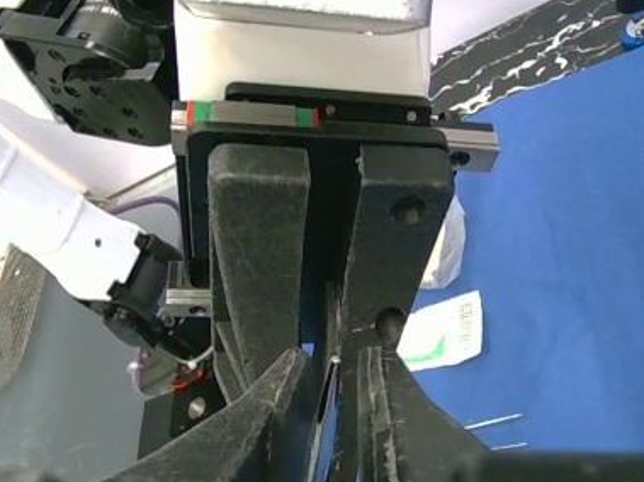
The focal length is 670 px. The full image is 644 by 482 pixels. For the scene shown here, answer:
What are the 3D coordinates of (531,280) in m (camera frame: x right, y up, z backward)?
(0.158, -0.030, -0.494)

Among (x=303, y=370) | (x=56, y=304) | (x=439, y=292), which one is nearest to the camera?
(x=303, y=370)

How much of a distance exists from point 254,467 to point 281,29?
0.099 meters

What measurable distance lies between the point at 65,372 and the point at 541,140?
0.581m

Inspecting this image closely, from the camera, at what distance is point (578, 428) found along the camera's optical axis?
41.3 centimetres

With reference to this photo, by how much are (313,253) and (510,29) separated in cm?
59.3

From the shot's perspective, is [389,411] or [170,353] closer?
[389,411]

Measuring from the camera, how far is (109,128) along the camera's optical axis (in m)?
0.278

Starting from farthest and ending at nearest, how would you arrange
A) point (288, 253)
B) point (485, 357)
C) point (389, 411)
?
point (485, 357) → point (288, 253) → point (389, 411)

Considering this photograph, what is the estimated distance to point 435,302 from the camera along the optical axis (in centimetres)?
52.8

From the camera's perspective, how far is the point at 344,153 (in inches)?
6.14

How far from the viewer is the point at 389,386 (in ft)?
0.363

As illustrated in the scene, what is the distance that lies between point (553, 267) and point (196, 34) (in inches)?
15.81

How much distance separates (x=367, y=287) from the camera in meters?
0.166

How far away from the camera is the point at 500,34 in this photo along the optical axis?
0.687 metres

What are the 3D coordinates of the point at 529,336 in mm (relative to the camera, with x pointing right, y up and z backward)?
(149, -69, -469)

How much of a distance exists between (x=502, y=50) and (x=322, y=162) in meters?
0.573

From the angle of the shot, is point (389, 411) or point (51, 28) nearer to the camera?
point (389, 411)

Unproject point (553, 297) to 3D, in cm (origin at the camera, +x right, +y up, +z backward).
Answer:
(16.9, -4.1, -47.6)

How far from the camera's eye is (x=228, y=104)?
15.2 cm

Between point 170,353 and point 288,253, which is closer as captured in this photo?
point 288,253

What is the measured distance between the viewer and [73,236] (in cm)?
52.3

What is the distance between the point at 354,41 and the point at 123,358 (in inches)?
25.59
